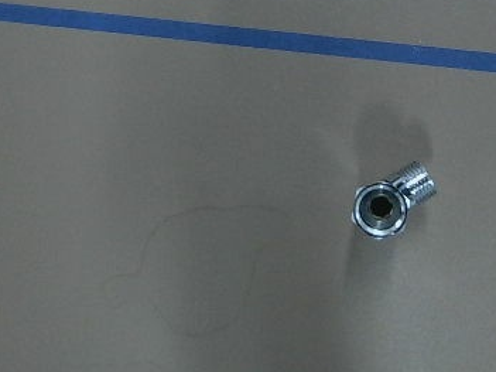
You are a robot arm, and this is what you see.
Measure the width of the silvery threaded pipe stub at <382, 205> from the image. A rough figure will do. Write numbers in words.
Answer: Twenty-one millimetres
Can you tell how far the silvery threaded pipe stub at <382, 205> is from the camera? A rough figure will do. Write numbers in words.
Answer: Three hundred two millimetres
